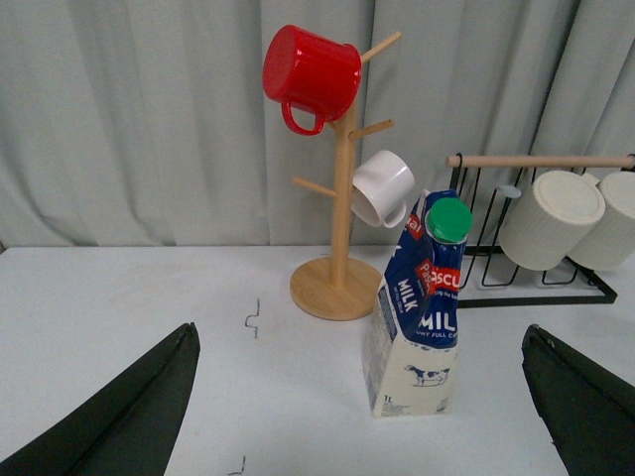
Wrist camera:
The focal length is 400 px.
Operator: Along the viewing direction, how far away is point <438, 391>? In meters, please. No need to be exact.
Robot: Point <438, 391> sits about 0.34 meters away.
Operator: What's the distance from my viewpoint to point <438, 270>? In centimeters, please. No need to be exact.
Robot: Around 28 centimeters.
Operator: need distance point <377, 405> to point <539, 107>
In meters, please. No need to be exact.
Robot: Roughly 0.42 meters.
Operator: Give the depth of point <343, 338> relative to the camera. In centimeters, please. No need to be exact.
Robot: I'd estimate 45 centimeters.
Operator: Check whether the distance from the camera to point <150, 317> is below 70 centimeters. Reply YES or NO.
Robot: YES
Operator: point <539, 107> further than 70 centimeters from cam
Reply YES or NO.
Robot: NO
